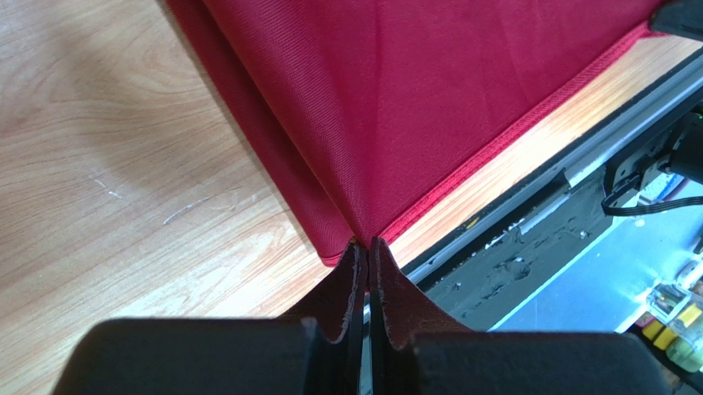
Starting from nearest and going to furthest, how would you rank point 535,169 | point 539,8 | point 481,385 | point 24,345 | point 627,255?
point 481,385
point 24,345
point 539,8
point 535,169
point 627,255

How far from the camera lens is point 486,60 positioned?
0.588 ft

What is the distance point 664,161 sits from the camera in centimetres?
35.2

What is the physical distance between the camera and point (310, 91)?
14.6cm

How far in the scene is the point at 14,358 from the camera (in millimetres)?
151

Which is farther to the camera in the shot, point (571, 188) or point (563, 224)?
point (563, 224)

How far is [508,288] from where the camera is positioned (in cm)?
33.7

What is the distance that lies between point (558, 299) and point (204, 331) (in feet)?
1.52

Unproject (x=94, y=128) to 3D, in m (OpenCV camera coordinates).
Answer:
(-0.080, -0.021, 0.126)

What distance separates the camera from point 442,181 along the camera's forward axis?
0.634 ft

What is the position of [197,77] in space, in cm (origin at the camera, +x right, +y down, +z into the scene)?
(-5.1, -4.0, 13.3)

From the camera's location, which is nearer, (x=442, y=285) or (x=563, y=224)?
(x=442, y=285)

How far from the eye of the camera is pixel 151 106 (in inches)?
5.14

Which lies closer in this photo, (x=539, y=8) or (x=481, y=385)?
(x=481, y=385)

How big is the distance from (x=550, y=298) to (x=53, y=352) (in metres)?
0.41

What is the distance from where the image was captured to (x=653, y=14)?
0.20 m

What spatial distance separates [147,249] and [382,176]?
9.8 cm

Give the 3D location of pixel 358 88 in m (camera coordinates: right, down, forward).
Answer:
(0.003, -0.043, 0.156)

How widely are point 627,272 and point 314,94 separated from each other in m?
0.56

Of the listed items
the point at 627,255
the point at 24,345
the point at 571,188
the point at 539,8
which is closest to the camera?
the point at 24,345

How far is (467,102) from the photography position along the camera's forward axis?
18.4cm

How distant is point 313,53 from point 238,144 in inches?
1.73
